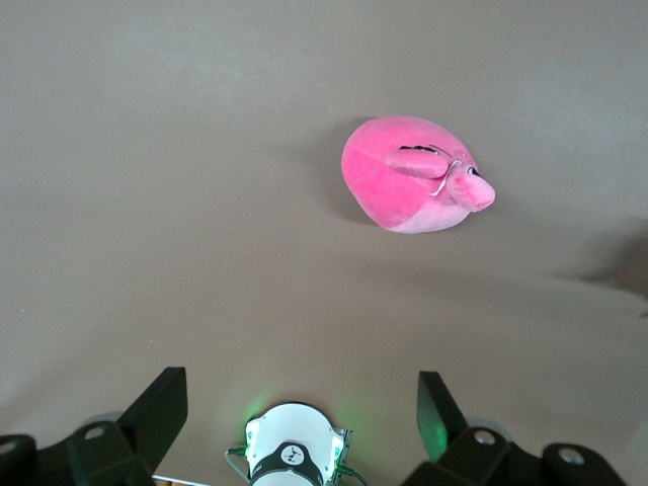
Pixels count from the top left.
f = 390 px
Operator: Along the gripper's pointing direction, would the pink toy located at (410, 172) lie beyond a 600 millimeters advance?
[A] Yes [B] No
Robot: [B] No
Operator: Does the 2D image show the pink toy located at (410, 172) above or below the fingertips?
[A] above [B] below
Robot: [A] above
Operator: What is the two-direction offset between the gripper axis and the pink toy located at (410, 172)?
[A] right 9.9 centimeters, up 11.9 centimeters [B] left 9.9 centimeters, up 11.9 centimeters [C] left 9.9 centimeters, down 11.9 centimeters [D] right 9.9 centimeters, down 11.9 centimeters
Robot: [A] right 9.9 centimeters, up 11.9 centimeters
